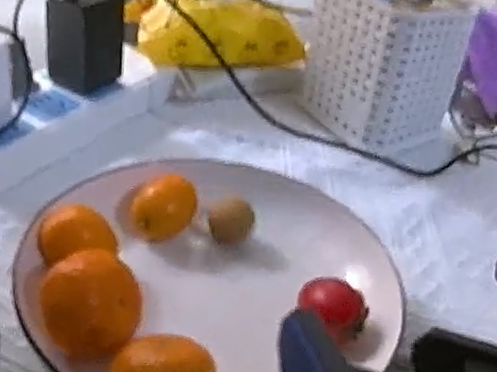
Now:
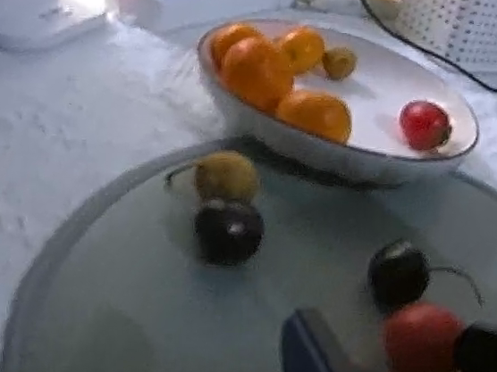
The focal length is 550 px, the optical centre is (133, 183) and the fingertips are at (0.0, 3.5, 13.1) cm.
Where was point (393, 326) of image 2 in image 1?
out of view
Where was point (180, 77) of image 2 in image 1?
[11, 277]
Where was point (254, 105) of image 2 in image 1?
out of view
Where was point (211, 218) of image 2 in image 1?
out of view
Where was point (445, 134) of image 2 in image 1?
[358, 323]
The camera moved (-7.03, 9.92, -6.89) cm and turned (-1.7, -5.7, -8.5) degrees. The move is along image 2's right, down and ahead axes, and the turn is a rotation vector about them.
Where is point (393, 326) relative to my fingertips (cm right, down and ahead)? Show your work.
Match in image 1: out of view, so can't triangulate
Estimated depth ~ 17.8 cm
Right of the camera ~ 9.4 cm
Down from the camera ~ 5.2 cm
Offset = (right, down, depth) - fingertips = (9.4, 5.2, 17.8) - (0.0, 3.5, 13.1) = (9.4, 1.7, 4.7) cm
Is that point where the fingertips would close? no
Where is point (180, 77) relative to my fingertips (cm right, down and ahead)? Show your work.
Match in image 1: (11, 277)
Lens distortion: small
With the camera's turn undone = (11, 277) rotated by (1.7, 5.7, 8.5) degrees = (57, 244)
Disparity in y = 244 - 77 = 167 px
Pixels from centre = 244 - 183 = 61 px
Depth = (focal length * move down - pixels from centre * move ahead) / disparity = (550 * 9.92 - 61 * (-6.89)) / 167 = (5456 - (-420.29)) / 167 = 5876.29 / 167 = 35.2 cm
Right of the camera = (x - centre x) * depth / focal length = (180 - 133) * 35.2 / 550 = 3.0 cm
Down from the camera = (y - centre y) * depth / focal length = (77 - 183) * 35.2 / 550 = -6.8 cm
Offset = (right, down, depth) - fingertips = (3.0, -6.8, 35.2) - (0.0, 3.5, 13.1) = (3.0, -10.3, 22.1) cm
Is that point where the fingertips would close? no
